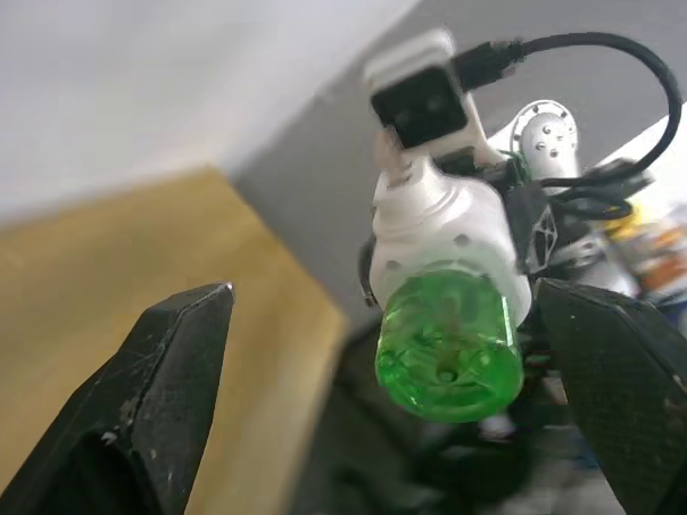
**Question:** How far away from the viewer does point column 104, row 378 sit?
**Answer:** 6.3cm

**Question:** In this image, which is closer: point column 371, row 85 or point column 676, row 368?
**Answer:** Point column 676, row 368

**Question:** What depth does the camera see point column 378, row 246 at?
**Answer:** 15.7cm

